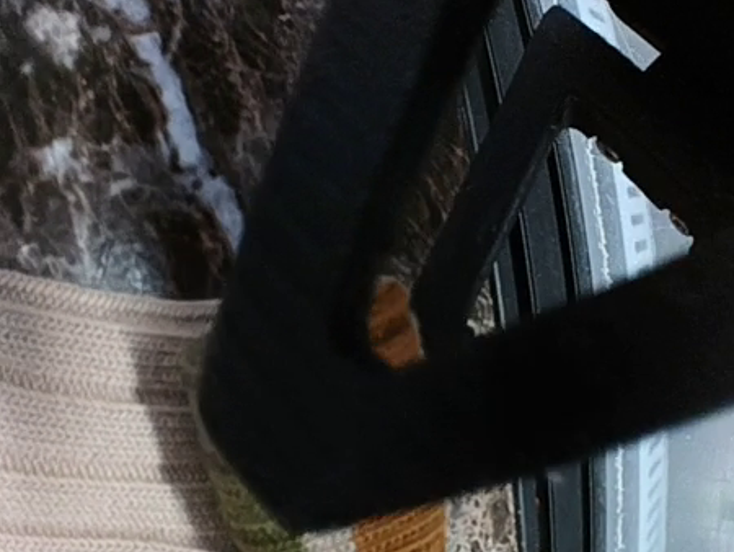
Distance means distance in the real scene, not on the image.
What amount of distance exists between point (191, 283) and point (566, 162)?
5.29 inches

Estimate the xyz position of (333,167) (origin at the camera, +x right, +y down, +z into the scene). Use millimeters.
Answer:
(-2, -8, 39)

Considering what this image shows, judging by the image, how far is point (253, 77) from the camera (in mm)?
96

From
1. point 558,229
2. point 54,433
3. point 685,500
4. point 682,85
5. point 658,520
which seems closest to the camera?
point 54,433

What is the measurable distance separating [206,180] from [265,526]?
54mm

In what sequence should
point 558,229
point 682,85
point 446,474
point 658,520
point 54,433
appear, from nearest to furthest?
1. point 446,474
2. point 54,433
3. point 682,85
4. point 558,229
5. point 658,520

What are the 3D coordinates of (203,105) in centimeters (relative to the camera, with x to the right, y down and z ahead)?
(-2.7, -2.9, 8.8)

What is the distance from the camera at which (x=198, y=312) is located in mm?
82

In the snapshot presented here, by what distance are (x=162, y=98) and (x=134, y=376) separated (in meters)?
0.044

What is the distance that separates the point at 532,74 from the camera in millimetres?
99

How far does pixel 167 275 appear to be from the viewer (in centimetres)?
8.2

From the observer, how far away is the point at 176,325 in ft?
0.261

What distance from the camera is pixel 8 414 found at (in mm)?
61

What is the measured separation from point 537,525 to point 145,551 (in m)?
0.122

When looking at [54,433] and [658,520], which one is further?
[658,520]

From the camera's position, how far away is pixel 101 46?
0.250 feet

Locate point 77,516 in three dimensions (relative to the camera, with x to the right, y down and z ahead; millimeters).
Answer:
(-40, 32, 65)

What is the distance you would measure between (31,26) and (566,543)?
0.198 metres

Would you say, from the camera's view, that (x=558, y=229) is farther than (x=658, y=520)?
No

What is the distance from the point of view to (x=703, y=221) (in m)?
0.087

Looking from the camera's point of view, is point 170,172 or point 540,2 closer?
point 170,172

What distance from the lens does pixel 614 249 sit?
0.190 meters
